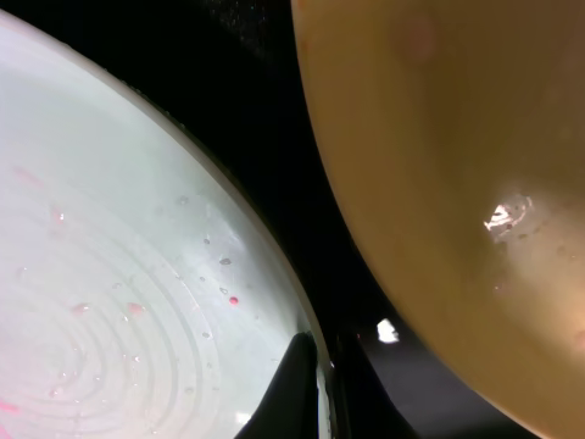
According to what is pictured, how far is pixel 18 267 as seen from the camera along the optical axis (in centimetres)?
10.8

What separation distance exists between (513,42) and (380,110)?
0.99 inches

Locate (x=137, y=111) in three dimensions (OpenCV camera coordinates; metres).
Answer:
(-0.032, -0.023, 0.084)

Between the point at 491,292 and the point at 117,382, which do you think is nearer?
the point at 491,292

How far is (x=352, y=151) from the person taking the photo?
7.4cm

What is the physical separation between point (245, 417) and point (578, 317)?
9.0 cm

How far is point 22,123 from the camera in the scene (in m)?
0.090

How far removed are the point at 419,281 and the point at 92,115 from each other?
77mm

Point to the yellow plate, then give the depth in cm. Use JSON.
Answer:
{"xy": [512, 159], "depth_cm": 7.4}

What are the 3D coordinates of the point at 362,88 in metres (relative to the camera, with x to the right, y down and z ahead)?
(0.013, -0.024, 0.072)

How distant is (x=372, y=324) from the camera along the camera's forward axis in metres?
0.096

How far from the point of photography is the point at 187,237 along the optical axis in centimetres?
9.4

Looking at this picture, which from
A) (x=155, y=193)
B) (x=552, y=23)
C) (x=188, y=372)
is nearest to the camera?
(x=552, y=23)

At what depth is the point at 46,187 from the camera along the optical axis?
0.096m

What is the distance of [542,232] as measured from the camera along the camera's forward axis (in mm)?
78

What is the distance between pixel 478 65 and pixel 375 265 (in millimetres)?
41

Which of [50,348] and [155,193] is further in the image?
[50,348]

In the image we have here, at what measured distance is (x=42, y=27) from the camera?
8.3cm
